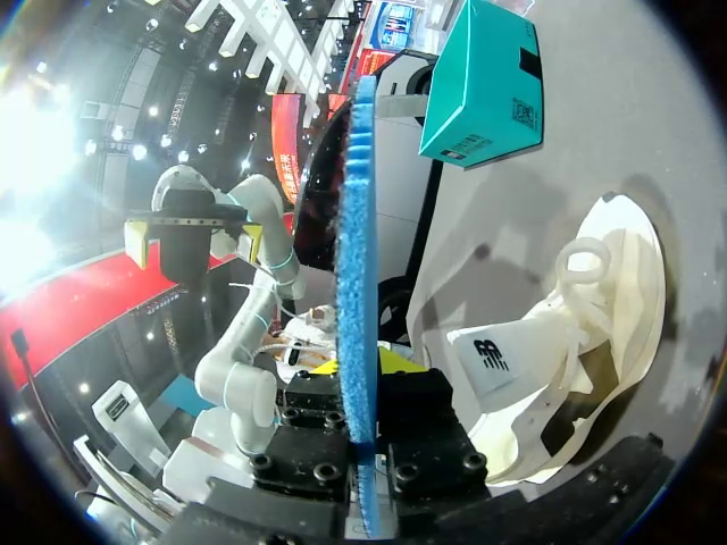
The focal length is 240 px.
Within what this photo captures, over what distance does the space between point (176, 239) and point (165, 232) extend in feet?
0.055

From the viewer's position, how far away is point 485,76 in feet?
0.789

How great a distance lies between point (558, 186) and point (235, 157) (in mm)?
5853

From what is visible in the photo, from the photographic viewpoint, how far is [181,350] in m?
3.889

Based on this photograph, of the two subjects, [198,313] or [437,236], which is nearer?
[437,236]

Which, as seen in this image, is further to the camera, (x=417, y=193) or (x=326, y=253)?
(x=326, y=253)

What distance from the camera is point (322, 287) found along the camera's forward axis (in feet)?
9.224

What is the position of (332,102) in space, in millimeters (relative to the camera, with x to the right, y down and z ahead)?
(-801, -3513, 4470)

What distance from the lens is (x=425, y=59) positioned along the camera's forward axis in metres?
2.106

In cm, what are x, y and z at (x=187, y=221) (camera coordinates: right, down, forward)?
(-18.2, -4.0, 19.1)

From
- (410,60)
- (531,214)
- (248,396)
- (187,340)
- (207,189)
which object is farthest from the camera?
(187,340)

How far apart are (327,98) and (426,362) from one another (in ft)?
18.411

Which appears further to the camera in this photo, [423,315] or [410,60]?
[410,60]

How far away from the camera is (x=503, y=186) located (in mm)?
391

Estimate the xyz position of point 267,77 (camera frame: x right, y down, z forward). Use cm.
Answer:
(-239.4, -435.8, 411.0)

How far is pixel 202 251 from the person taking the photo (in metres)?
0.228

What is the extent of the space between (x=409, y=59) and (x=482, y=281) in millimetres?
2998

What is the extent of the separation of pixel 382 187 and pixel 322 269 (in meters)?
1.145

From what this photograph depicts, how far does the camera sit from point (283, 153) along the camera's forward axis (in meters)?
4.492

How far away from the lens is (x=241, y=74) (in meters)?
3.781

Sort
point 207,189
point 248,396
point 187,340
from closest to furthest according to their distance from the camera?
point 207,189 → point 248,396 → point 187,340

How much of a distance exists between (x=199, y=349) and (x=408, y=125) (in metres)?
5.947

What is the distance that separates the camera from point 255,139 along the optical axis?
453.6 centimetres
